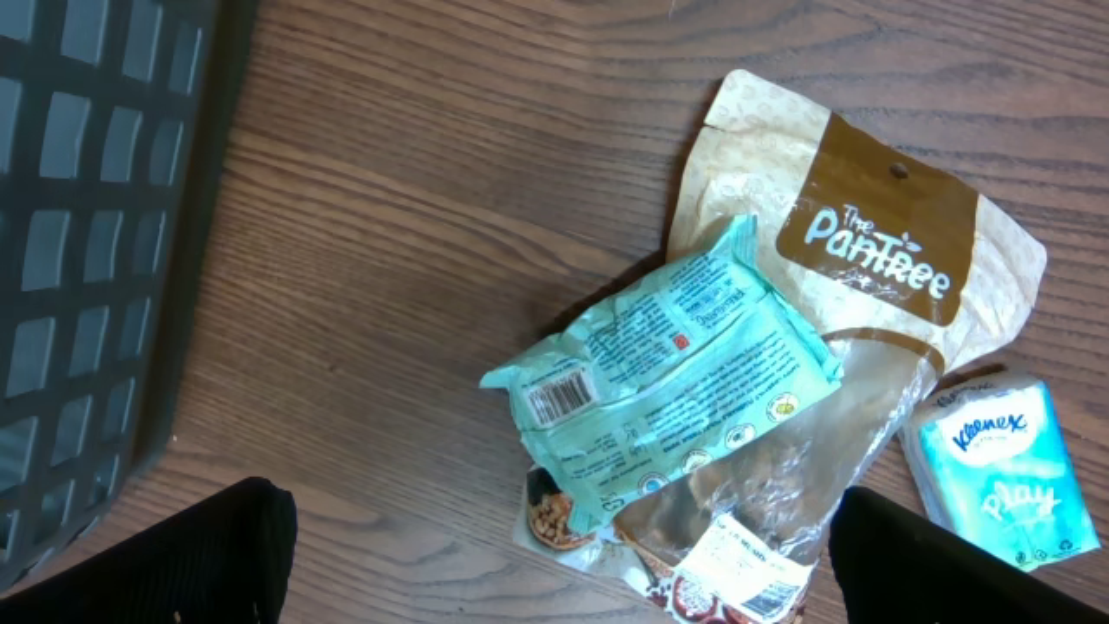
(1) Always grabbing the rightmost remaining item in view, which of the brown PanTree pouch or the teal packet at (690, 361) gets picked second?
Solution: The teal packet
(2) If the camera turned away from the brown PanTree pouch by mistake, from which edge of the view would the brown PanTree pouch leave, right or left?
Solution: Right
